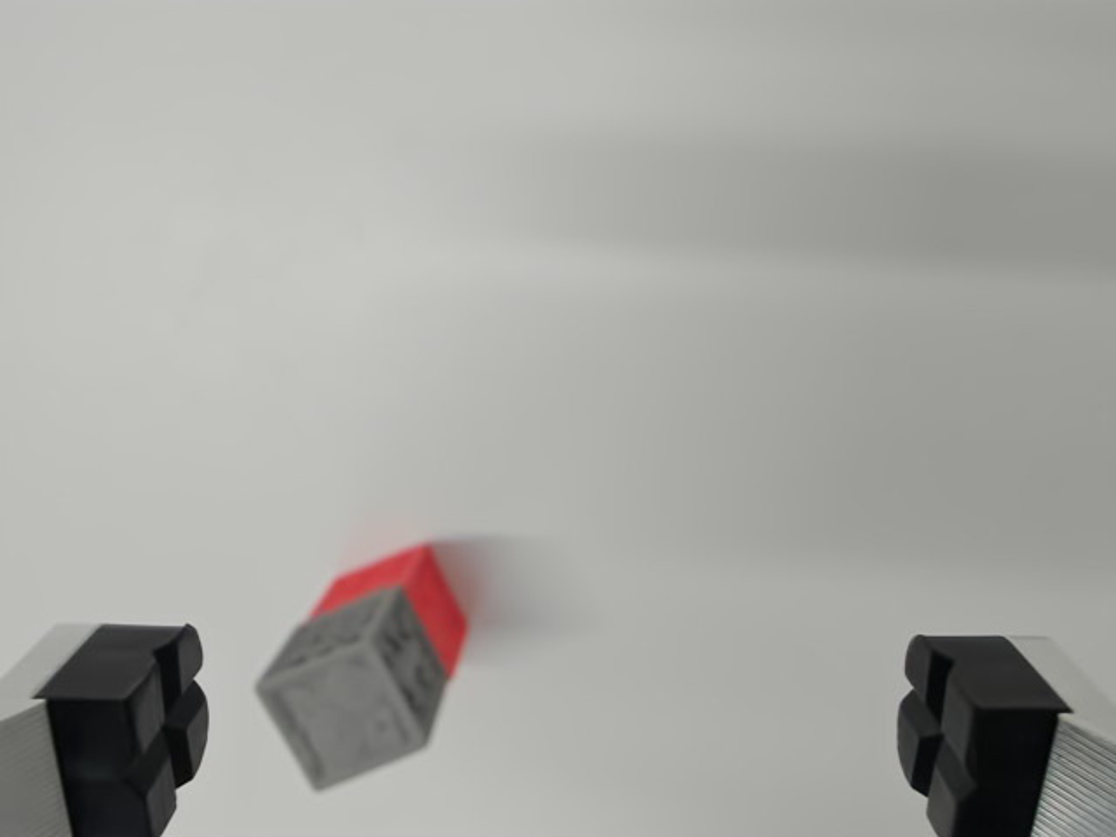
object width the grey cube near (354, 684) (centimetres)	7.2
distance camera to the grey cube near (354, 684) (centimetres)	36.0
